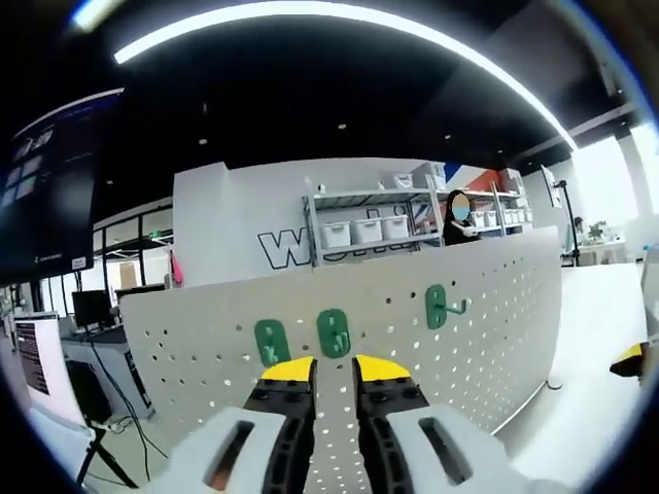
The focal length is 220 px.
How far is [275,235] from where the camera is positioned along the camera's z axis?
103.55 inches

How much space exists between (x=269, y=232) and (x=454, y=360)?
2.615 metres

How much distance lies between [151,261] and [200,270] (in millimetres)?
1417

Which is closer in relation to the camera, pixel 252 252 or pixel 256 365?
pixel 256 365

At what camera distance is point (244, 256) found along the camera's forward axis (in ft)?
8.231

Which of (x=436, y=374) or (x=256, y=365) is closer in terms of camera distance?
(x=256, y=365)

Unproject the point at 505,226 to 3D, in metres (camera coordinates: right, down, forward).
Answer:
(2.876, -0.463, 2.757)

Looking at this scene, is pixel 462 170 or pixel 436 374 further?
pixel 462 170

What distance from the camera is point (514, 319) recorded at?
21.8 cm

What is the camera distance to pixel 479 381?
0.666ft

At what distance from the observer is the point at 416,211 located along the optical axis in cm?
293.0

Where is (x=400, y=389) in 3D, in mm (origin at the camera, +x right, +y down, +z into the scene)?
(26, 51, 69)

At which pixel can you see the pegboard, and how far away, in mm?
(432, 340), 190 mm

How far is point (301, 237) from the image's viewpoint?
8.874ft

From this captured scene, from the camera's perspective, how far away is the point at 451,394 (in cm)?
19.4

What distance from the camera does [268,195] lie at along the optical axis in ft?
8.663

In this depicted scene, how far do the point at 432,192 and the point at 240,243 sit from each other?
241.2 centimetres

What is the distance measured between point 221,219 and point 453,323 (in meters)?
2.719
